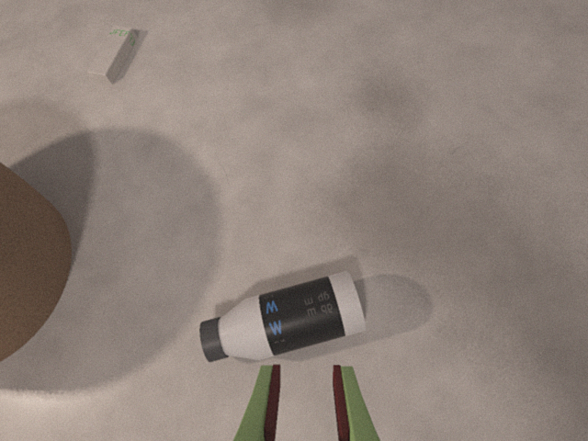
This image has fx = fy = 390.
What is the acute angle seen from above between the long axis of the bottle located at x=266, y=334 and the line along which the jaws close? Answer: 15 degrees
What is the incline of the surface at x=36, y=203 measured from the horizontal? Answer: 86 degrees
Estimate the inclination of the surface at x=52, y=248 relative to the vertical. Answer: 6 degrees
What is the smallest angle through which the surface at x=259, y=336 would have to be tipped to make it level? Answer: 26 degrees
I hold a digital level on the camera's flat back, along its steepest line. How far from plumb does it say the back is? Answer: 67 degrees
